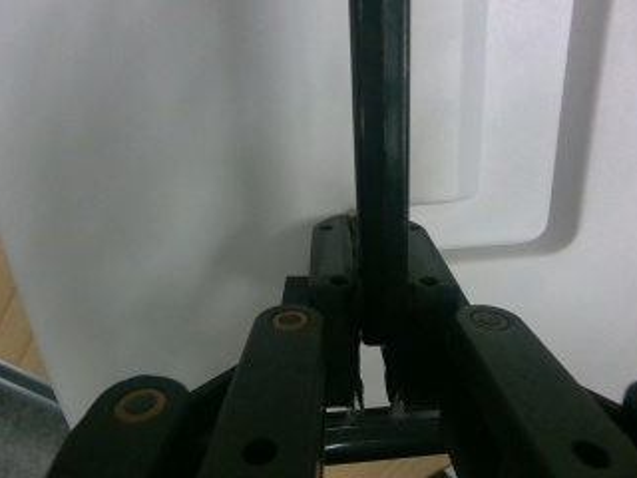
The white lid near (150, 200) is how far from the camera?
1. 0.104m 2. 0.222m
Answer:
1
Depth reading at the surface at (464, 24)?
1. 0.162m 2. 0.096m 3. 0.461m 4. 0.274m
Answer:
2
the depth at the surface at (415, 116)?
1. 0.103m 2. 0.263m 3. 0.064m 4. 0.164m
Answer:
1
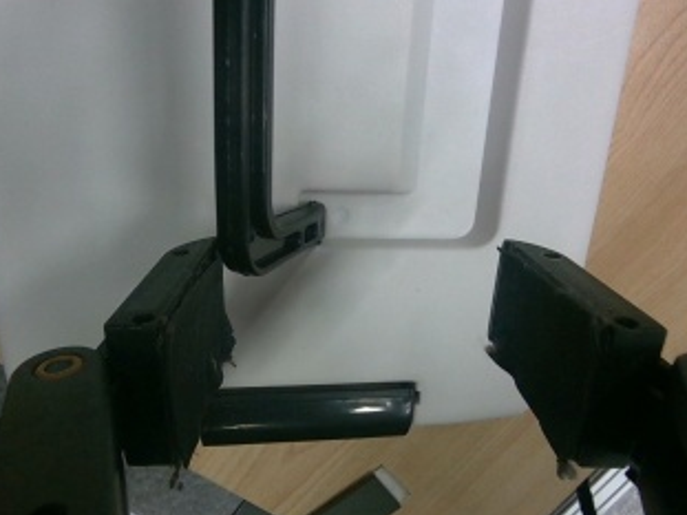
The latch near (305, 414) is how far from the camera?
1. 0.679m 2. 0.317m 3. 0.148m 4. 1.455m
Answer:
3
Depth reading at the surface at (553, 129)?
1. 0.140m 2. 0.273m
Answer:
1
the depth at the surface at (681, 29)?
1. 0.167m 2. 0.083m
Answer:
1
